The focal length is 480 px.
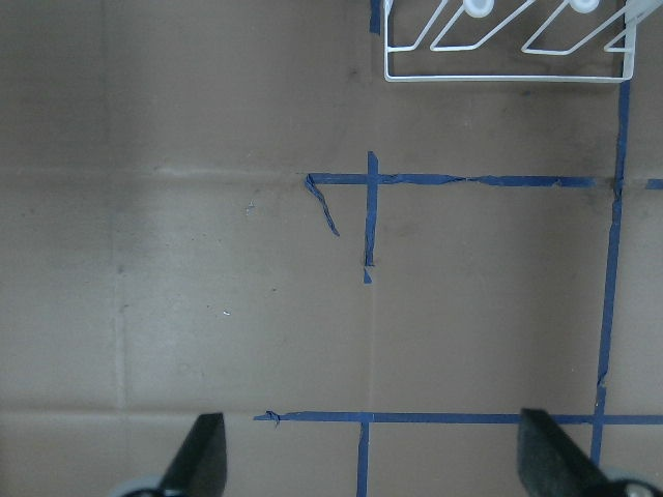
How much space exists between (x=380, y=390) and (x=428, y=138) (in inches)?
10.05

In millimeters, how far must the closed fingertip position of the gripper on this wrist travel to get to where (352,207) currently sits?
322

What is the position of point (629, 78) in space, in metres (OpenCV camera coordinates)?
(0.275, -0.159, 0.446)

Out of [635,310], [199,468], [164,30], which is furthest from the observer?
[635,310]

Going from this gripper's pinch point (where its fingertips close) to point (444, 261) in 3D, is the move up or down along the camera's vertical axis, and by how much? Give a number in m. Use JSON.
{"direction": "up", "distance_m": 0.045}

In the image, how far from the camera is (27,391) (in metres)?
0.488

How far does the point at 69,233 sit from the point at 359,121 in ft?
0.990

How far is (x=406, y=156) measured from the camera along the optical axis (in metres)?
0.462

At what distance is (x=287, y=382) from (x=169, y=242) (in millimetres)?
182

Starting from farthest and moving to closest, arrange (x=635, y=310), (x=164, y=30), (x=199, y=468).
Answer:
(x=635, y=310), (x=164, y=30), (x=199, y=468)

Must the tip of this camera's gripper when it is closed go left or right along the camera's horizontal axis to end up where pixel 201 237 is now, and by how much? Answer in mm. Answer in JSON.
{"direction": "left", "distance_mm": 141}

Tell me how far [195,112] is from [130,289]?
0.185m

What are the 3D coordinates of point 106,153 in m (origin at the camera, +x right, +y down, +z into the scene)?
(-0.218, -0.091, 0.461)

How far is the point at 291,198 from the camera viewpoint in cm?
46.6

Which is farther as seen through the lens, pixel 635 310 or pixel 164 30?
pixel 635 310

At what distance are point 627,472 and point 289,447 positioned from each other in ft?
1.156

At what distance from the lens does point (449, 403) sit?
490 millimetres

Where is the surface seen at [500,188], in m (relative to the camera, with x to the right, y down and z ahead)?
(0.162, -0.058, 0.466)

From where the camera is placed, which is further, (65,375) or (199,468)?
(65,375)

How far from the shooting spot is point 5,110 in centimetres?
45.5

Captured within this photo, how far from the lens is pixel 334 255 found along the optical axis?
47.3cm

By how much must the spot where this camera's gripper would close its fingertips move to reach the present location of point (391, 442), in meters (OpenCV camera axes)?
(0.047, 0.142, 0.335)

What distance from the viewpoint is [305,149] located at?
46.1cm

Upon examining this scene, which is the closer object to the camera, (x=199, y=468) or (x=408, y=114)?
(x=199, y=468)

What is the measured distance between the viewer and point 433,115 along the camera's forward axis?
45.8cm

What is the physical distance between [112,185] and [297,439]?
1.027ft

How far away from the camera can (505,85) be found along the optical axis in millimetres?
454
